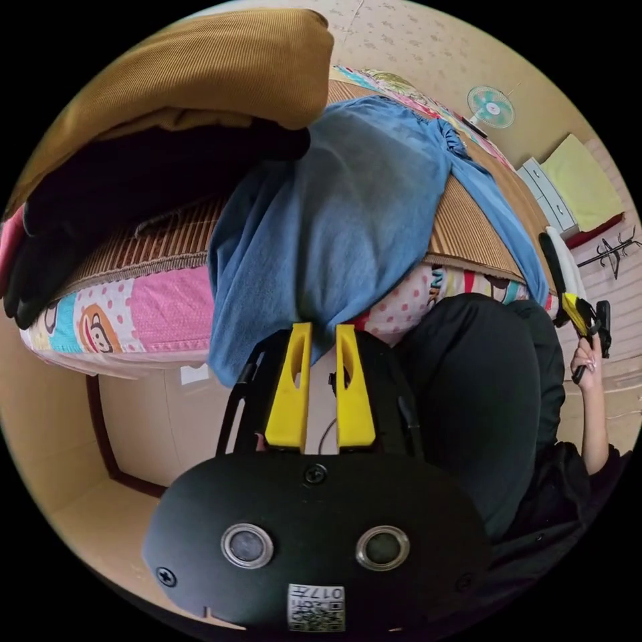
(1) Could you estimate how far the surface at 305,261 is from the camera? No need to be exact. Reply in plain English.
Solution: Close to 13 cm.
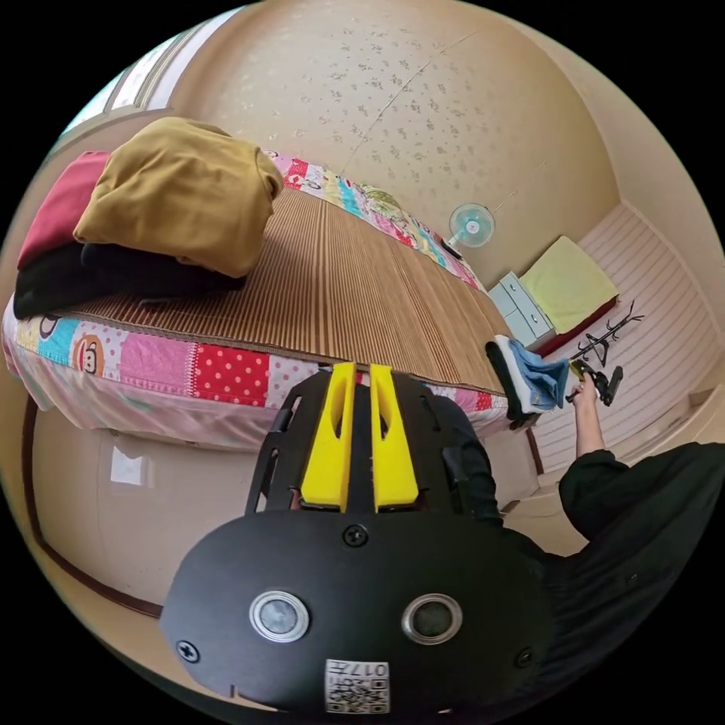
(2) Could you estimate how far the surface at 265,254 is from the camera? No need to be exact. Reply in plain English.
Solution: Close to 40 cm.
